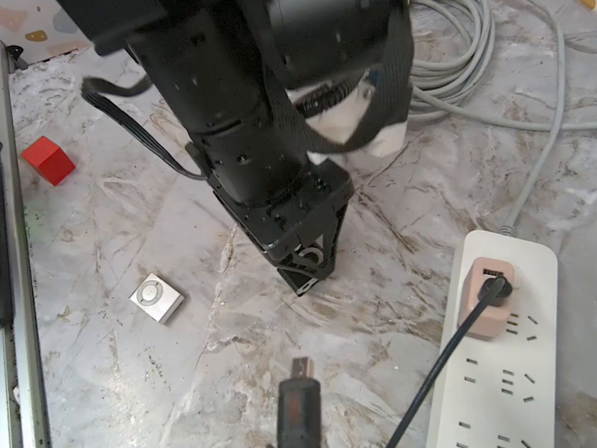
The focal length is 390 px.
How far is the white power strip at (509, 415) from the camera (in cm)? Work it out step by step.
Real size ~ 8.0 cm
Endpoints: (431, 414), (554, 417)
Apparent size = sqrt((554 - 431)**2 + (417 - 414)**2) = 123 px
Depth = focal length * real size / apparent size = 390 * 8.0 / 123 = 25.4 cm
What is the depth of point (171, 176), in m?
0.411
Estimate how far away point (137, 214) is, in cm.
39.1
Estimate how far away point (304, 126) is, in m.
0.194
